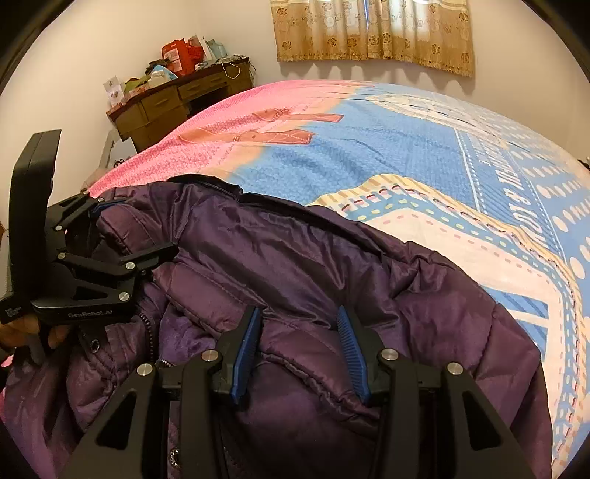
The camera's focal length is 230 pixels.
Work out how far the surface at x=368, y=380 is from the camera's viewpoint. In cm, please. ~6.3 centimeters.
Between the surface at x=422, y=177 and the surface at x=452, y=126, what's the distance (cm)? ~25.1 centimeters.
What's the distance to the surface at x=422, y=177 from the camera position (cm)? ~19.4 centimeters.
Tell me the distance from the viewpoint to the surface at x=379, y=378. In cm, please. ~6.4 centimeters.
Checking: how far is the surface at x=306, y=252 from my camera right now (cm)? ~13.7 centimeters.
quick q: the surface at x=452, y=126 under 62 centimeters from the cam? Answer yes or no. Yes.
